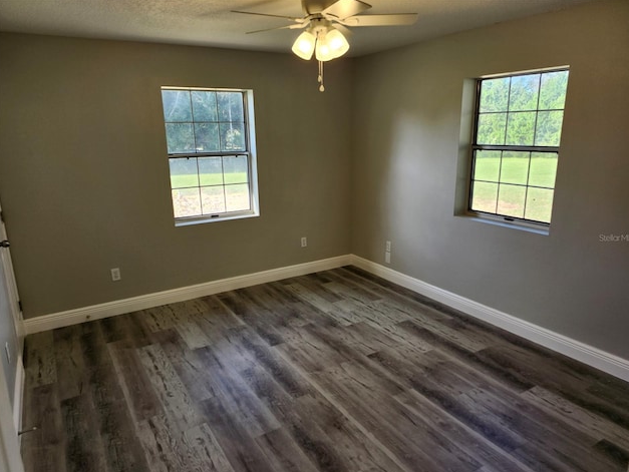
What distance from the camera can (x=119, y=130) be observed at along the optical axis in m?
3.58

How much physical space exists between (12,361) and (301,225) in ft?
9.40

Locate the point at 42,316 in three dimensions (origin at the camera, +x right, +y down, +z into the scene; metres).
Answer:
(-2.27, 0.67, 3.54)

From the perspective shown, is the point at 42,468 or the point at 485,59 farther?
the point at 485,59

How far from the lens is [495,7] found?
106 inches

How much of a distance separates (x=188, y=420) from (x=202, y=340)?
3.23 ft

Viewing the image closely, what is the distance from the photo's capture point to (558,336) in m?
3.07

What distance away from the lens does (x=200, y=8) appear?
2554 millimetres

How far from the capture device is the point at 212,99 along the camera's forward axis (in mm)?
4047

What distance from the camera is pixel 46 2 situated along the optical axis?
7.81ft

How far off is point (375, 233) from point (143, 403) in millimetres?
2925

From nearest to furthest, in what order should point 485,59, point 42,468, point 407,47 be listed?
point 42,468
point 485,59
point 407,47

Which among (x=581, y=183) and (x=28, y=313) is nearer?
(x=581, y=183)

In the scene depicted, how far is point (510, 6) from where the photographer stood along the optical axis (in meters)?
2.67

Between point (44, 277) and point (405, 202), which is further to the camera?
point (405, 202)

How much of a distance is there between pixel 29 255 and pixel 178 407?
191 centimetres

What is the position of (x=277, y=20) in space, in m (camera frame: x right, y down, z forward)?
(-0.26, -1.50, 2.95)

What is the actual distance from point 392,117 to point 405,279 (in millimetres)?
1639

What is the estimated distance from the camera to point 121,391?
273 centimetres

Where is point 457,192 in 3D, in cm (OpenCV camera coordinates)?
(126, -38, 370)

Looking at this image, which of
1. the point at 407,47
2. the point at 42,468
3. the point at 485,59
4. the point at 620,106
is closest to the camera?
the point at 42,468

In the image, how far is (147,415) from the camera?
249 centimetres

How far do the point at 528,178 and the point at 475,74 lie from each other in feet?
3.06
